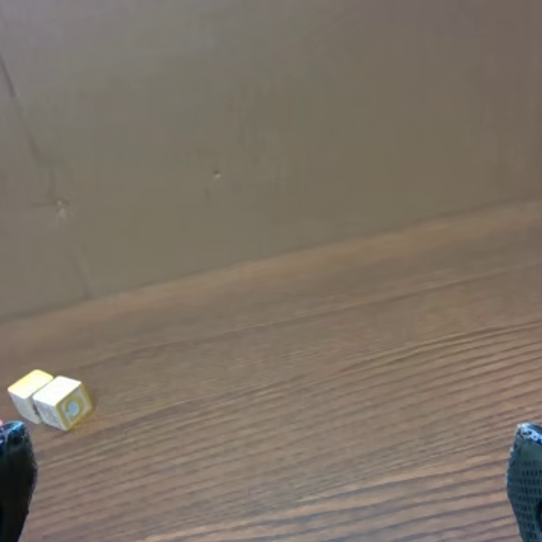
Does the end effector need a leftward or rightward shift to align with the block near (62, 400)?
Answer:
The answer is left.
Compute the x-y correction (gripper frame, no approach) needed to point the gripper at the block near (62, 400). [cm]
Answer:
Shift 17cm to the left and 19cm down.
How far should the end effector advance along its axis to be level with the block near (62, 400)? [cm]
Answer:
That'd be 24cm.
